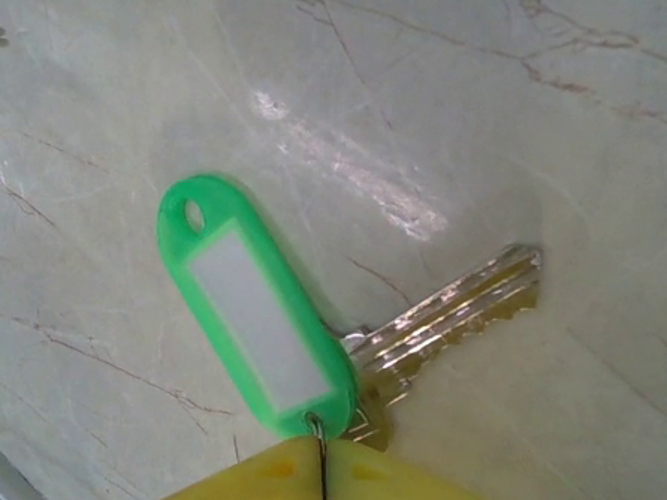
In the real scene, the green tag at x=254, y=324 and the keys at x=456, y=313 are separated by 0.03 m, point to point.
The distance of the spot at pixel x=413, y=382 from the spot at pixel x=237, y=226 is about 0.04 m.
From the viewpoint of this photo, the keys at x=456, y=313 is 0.08 m away.
From the viewpoint of this photo, the green tag at x=254, y=324 is 0.10 m away.
When the spot at pixel x=413, y=382 and the spot at pixel x=189, y=446 are compared by distance to the camera, the closer is the spot at pixel x=413, y=382.
For the spot at pixel x=645, y=282 versus the spot at pixel x=237, y=226, closer to the camera is the spot at pixel x=645, y=282.
A straight line from the spot at pixel x=645, y=282 to the spot at pixel x=45, y=162 would be 0.10 m long.
